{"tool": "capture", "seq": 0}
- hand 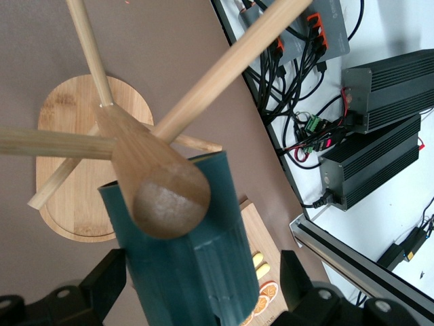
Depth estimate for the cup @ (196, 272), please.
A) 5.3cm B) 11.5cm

B

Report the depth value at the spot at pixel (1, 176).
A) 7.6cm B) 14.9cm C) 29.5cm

C

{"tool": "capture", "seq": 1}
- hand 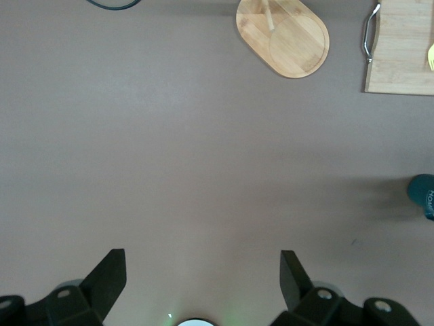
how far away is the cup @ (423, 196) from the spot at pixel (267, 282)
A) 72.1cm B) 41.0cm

B

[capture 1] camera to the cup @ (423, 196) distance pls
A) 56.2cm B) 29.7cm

A

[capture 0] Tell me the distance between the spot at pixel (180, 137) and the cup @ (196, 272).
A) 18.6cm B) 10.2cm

B

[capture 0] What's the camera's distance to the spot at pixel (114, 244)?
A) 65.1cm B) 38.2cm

B

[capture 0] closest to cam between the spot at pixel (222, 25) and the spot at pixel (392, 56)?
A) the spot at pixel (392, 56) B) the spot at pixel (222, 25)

B

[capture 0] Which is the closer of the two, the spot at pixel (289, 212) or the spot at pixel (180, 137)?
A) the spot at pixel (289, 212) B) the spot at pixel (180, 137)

B

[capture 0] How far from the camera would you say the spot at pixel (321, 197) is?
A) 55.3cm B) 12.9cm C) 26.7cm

A

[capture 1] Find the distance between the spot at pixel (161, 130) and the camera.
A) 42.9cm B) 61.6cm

B

